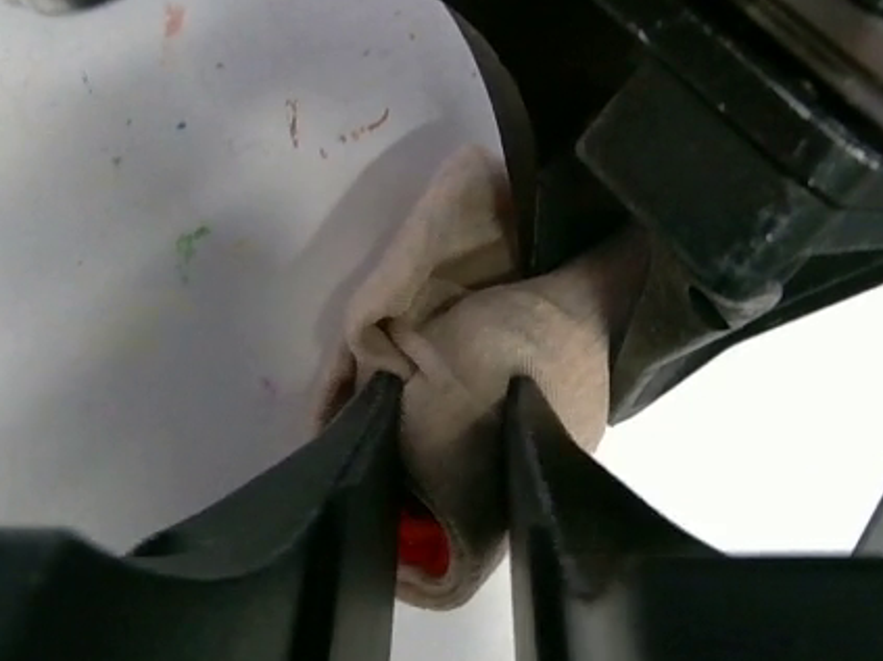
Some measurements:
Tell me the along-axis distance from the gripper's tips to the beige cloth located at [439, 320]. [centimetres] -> roughly 0.9 centimetres
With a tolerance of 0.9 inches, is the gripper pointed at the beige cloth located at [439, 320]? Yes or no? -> yes
